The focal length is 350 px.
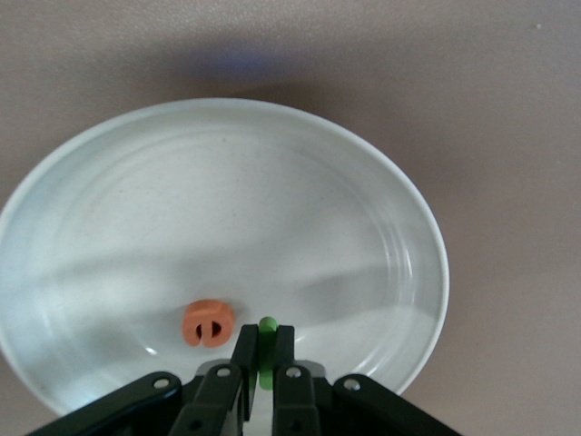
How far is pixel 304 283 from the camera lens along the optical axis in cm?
17.6

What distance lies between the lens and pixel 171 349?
18.6cm

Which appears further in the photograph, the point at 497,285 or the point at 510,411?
the point at 510,411

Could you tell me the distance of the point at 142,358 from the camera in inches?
7.32

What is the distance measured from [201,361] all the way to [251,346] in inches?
2.64

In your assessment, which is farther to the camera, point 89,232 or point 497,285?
point 497,285

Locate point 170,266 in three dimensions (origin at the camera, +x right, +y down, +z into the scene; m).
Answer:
(-0.058, 0.022, 0.166)

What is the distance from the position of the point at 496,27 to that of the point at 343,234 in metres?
0.10

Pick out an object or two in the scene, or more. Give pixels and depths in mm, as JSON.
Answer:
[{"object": "beige plate", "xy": [363, 172], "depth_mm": 145}, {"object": "thin green bar letter", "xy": [267, 325], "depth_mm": 153}]

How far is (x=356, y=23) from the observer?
132 mm

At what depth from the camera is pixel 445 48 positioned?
138mm

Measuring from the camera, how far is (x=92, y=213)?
0.486 ft

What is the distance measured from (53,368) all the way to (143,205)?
9.3cm

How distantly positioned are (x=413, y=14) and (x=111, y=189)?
0.14m

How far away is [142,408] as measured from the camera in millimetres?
100

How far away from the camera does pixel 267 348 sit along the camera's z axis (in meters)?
0.15

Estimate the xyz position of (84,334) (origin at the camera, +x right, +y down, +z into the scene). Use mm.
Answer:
(-103, 57, 173)

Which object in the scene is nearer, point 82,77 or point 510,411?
point 82,77
